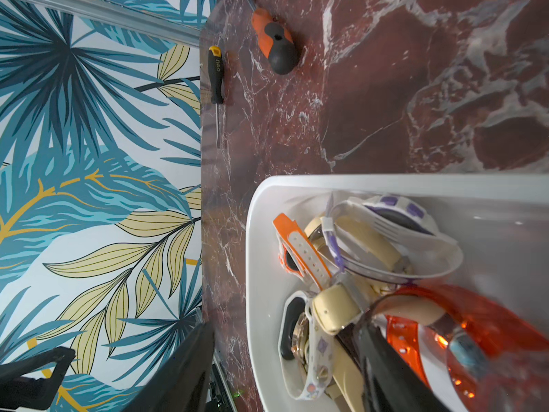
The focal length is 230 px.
> Of the translucent red-orange watch at 493,320 and the orange screwdriver at 275,38, which one is farther from the camera?
orange screwdriver
> What is the depth value of the storage box at 255,271? In inches, please.
7.5
> Could you estimate how far the spot at pixel 351,172 is from the camera? In inches, please.
6.8
> Depth to the spot at pixel 452,321, please. In inches, please.
4.1
> What distance separates the translucent red-orange watch at 493,320 from the storage box at 255,271? In inches, please.
5.7
> Find the distance between the spot at pixel 157,143 and the camera. In inches, please.
24.5
